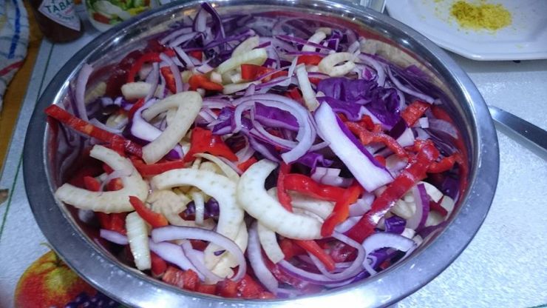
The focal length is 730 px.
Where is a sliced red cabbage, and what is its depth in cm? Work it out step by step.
Location: (350, 150)
Endpoints: (316, 109), (381, 185)
Apparent span = sqrt((381 - 316)^2 + (185 - 109)^2) = 100 px
Physical span: about 6.3 cm
Distance = focal length * physical span / apparent span = 730 * 6.3 / 100 = 46.0 cm
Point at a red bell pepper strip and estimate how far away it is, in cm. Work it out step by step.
Location: (395, 192)
Endpoints: (353, 238), (434, 145)
Apparent span = sqrt((434 - 353)^2 + (238 - 145)^2) = 123 px
Physical span: about 7.8 cm
Distance = focal length * physical span / apparent span = 730 * 7.8 / 123 = 46.3 cm
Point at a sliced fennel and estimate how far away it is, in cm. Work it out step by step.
Location: (106, 197)
Endpoints: (61, 201), (140, 176)
Apparent span = sqrt((140 - 61)^2 + (201 - 176)^2) = 83 px
Physical span: about 5.2 cm
Distance = focal length * physical span / apparent span = 730 * 5.2 / 83 = 45.7 cm
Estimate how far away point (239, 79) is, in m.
0.544
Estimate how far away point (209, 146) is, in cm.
48.3
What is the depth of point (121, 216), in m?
0.471
